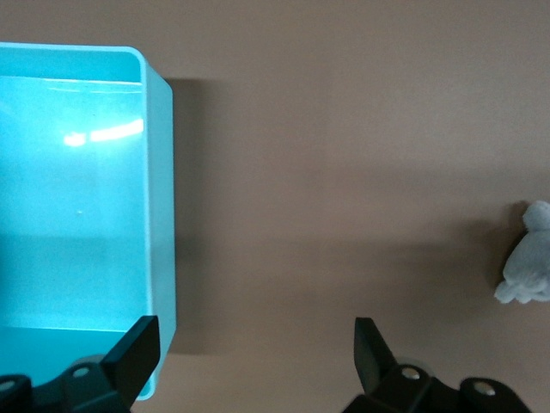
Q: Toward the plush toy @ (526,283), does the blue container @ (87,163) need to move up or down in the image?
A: down
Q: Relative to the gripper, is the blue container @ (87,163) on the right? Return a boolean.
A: false
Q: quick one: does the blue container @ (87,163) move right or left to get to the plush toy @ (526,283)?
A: right
